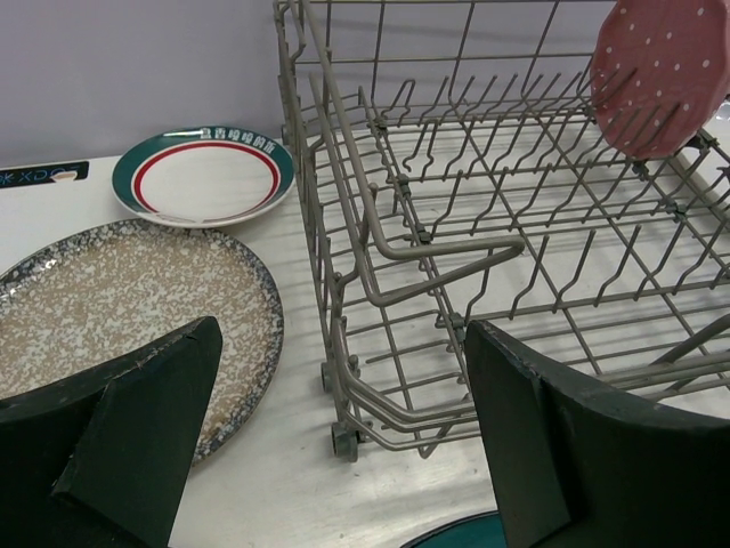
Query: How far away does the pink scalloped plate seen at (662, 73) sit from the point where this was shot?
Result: about 48.0cm
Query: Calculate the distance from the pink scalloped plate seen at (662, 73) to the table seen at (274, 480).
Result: about 56.3cm
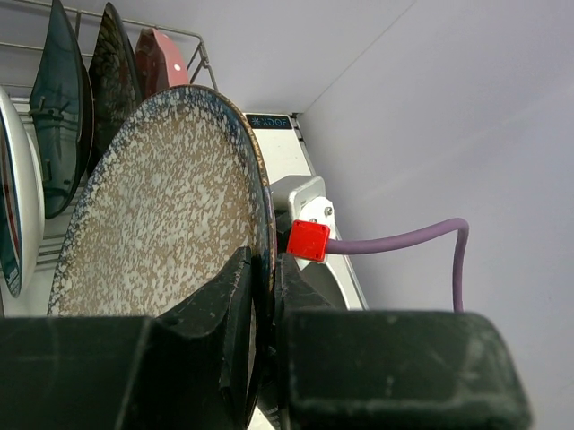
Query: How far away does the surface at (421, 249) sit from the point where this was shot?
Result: about 62.1cm
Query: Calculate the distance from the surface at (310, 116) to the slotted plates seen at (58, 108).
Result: about 52.3cm
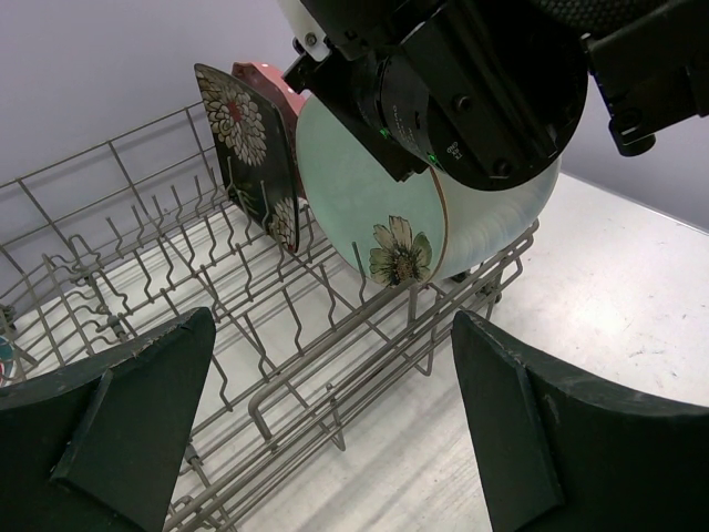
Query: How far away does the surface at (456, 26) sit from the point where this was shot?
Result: about 12.1cm
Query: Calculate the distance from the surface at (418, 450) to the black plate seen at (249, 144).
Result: about 39.2cm
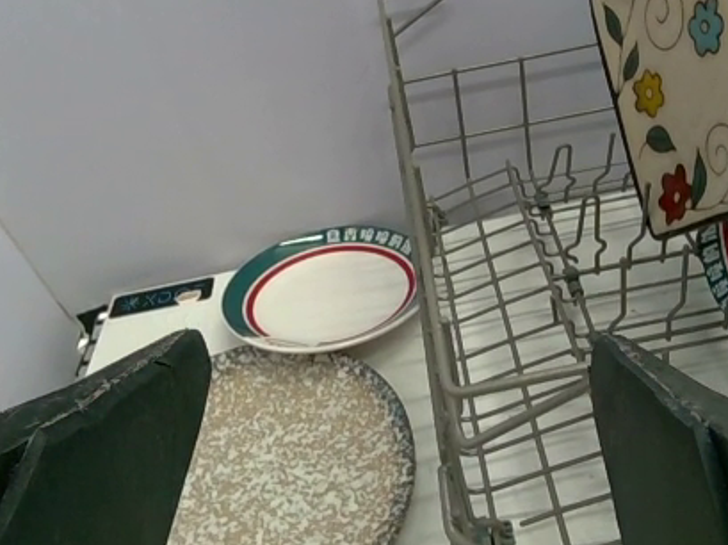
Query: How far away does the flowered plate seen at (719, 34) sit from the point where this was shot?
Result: about 41.3cm
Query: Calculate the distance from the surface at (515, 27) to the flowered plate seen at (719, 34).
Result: about 21.9cm
